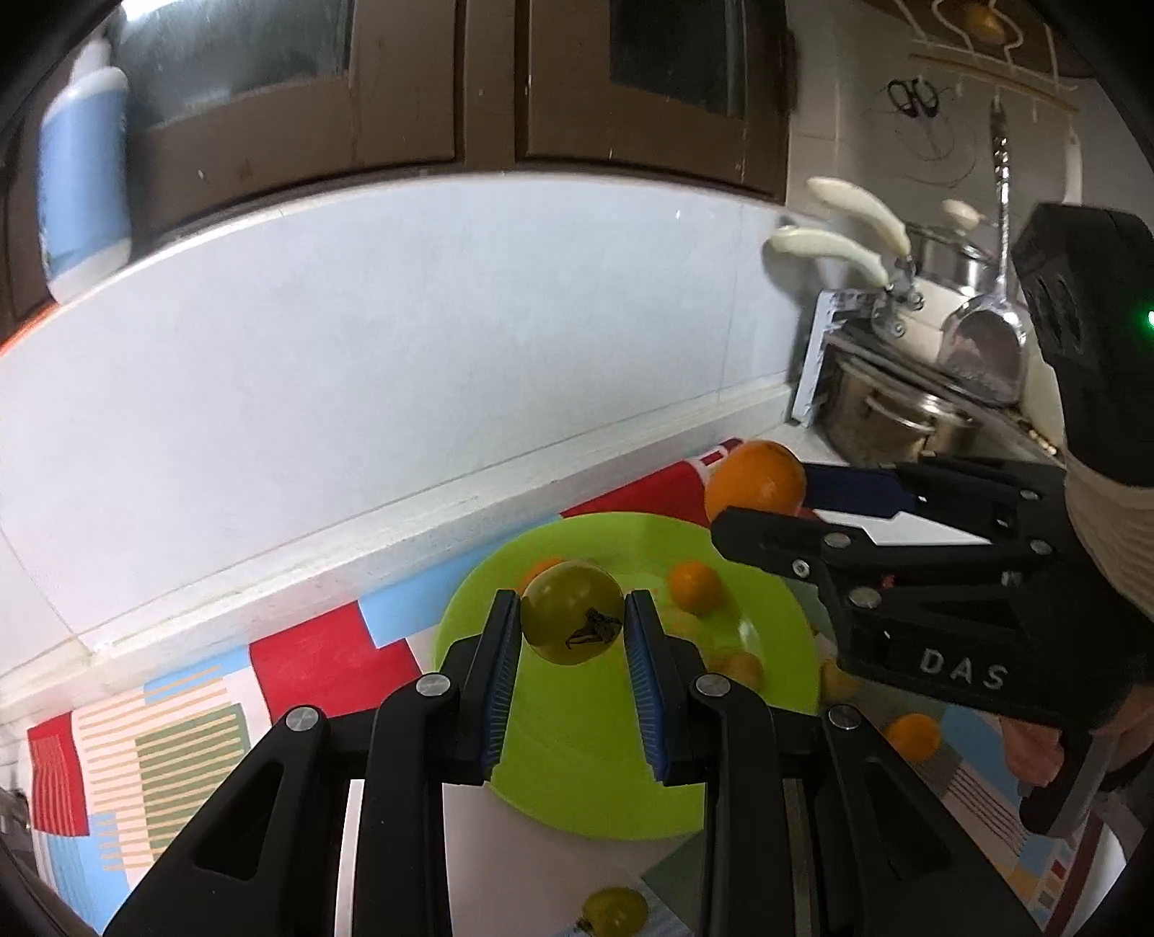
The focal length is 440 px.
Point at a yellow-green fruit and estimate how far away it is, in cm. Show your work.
Location: (575, 606)
Edge pixels: (534, 649), (609, 574)
Apparent size = sqrt((609 - 534)^2 + (649 - 574)^2) = 106 px
Actual size ≈ 2.9 cm
Depth = focal length * actual size / apparent size = 440 * 2.9 / 106 = 12.0 cm
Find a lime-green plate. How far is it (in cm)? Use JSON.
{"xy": [575, 769], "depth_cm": 18.4}
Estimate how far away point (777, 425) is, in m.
0.476
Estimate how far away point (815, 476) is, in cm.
15.3
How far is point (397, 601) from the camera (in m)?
0.262
